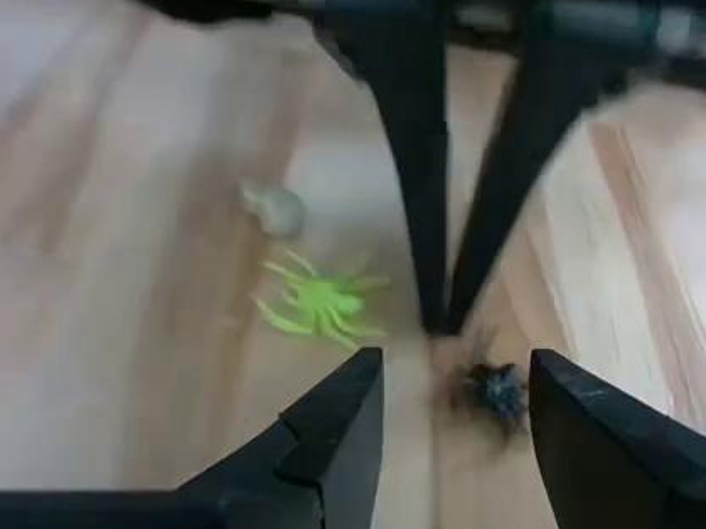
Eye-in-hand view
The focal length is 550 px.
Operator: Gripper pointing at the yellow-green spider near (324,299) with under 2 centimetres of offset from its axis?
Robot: No
